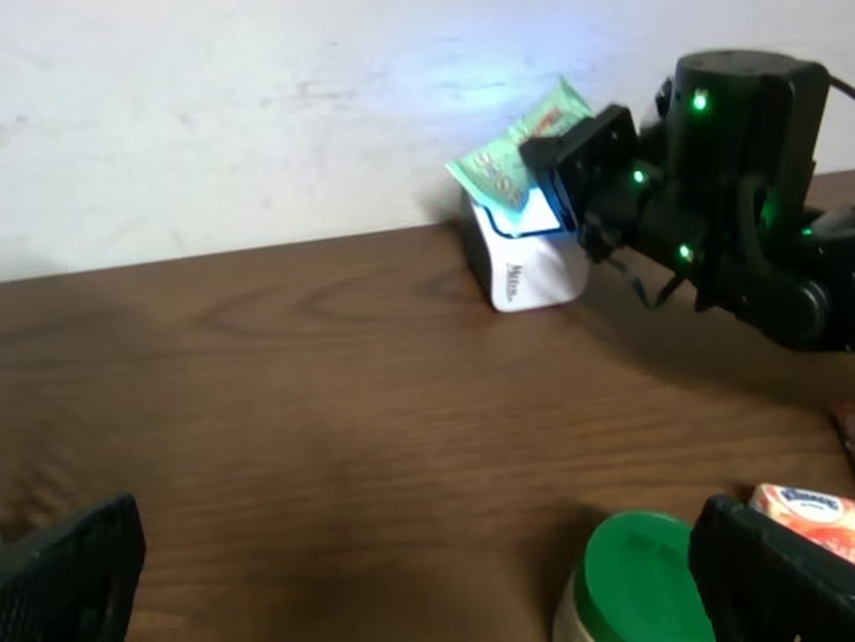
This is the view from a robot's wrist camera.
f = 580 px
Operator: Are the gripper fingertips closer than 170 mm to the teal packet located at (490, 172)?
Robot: No
